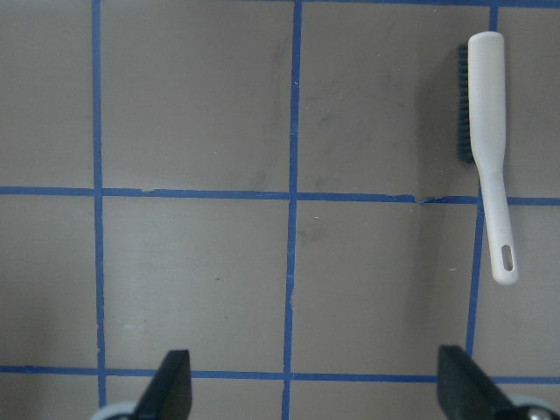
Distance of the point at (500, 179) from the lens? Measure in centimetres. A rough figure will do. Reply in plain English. Relative to the camera, the point at (500, 179) sits at a depth of 45 centimetres.
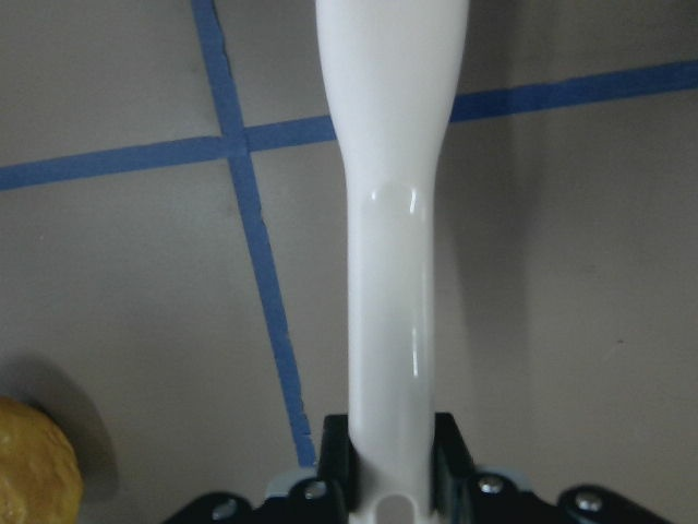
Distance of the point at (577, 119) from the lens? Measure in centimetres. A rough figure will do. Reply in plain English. Relative to the camera, the point at (577, 119) sits at a depth of 19 centimetres.
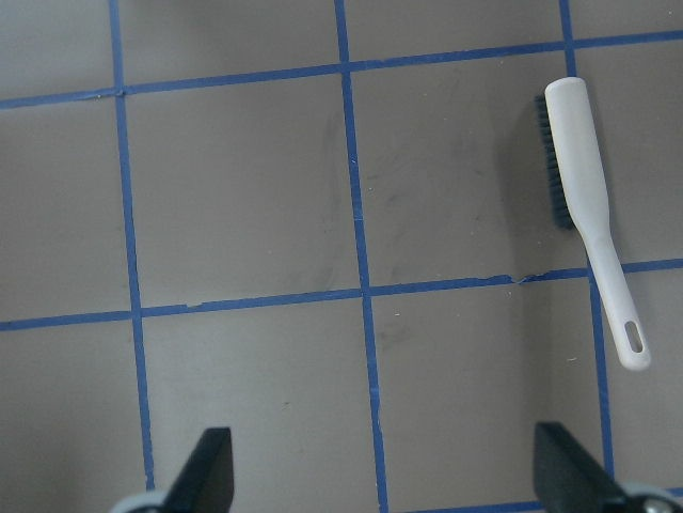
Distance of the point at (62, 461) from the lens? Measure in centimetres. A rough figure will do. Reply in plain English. Relative to the camera, the point at (62, 461) sits at a depth of 52 centimetres.
